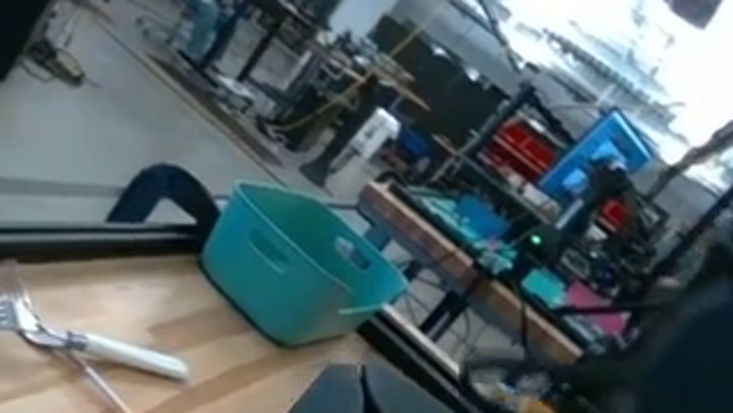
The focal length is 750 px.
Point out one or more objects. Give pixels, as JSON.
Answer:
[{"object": "table", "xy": [275, 393]}]

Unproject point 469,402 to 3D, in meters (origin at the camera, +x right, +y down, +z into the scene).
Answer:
(0.107, 0.207, 0.785)

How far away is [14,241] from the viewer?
0.448 m

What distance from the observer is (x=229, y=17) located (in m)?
4.697

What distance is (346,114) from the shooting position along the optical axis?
16.006ft

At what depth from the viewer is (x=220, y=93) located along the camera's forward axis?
4.821m

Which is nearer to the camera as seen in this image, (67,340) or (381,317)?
(67,340)

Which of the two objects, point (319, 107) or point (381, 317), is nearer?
point (381, 317)

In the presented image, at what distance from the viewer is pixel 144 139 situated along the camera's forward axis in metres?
3.958

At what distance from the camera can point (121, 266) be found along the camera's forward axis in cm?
55.3

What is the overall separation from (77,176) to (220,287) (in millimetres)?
2591

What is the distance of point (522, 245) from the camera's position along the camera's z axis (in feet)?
7.088

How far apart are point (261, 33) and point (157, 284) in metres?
4.356

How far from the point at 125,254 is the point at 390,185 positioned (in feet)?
4.945

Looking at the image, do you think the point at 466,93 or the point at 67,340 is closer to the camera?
the point at 67,340

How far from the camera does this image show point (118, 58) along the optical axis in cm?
481.2

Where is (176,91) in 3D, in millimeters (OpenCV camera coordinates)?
(-1296, -778, 5045)

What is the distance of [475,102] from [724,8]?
142.5 cm
